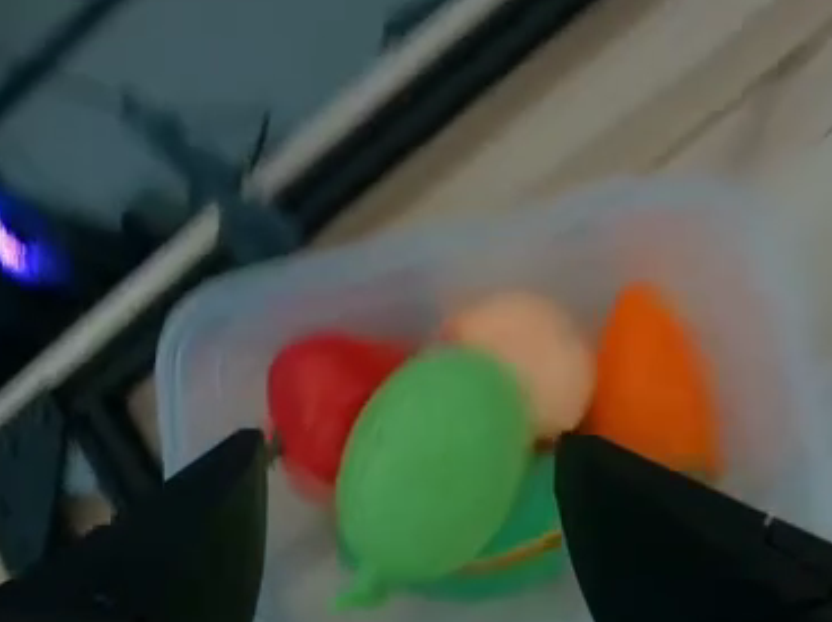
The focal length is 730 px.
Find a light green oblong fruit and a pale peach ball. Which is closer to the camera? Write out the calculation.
Light green oblong fruit: pixel (429, 460), depth ≈ 19.7 cm
Pale peach ball: pixel (528, 348), depth ≈ 23.0 cm
Comparison: 19.7 < 23.0
Closer to the camera: light green oblong fruit
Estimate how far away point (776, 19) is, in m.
0.26
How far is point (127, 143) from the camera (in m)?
1.29
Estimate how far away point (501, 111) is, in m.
0.29
